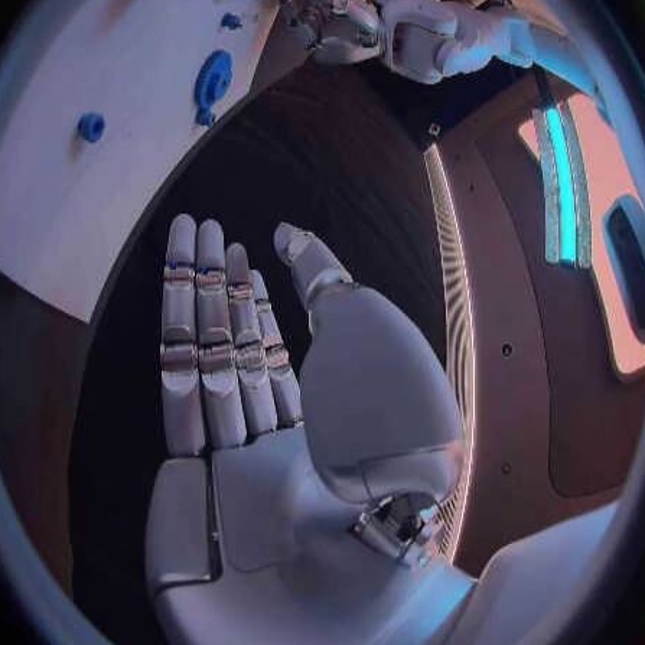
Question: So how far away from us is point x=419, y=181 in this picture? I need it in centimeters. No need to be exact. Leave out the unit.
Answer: 169

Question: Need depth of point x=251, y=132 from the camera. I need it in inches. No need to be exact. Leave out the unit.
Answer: 26

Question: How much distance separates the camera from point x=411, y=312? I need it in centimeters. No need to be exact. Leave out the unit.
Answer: 113

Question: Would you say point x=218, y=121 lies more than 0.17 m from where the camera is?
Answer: Yes

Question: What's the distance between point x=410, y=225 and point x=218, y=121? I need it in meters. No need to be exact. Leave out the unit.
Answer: 1.43

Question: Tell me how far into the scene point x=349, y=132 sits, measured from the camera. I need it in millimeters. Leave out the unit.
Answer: 1118

